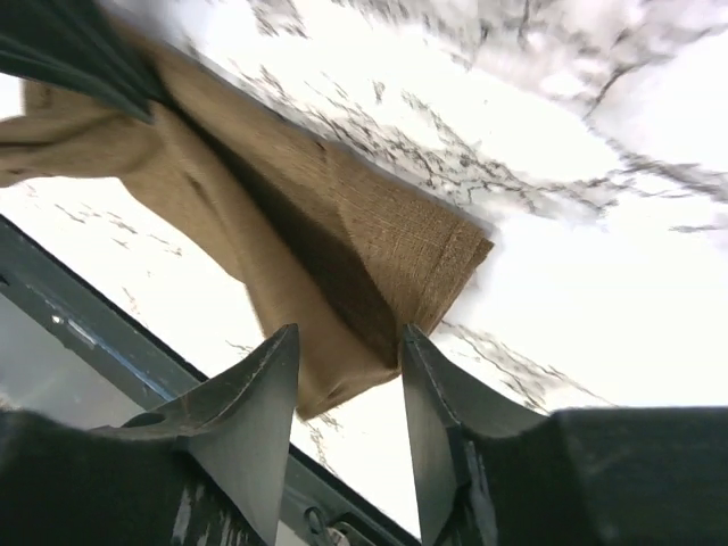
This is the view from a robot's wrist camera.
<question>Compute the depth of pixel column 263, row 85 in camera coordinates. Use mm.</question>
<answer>Roughly 188 mm</answer>
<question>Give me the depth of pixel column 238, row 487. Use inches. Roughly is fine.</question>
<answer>Roughly 3 in</answer>
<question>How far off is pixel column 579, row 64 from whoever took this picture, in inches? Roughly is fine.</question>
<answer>Roughly 5 in</answer>
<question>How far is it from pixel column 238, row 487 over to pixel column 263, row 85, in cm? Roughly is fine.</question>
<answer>Roughly 16 cm</answer>
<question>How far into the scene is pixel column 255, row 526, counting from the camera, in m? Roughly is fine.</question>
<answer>Roughly 0.09 m</answer>
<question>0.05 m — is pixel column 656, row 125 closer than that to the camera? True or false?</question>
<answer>False</answer>
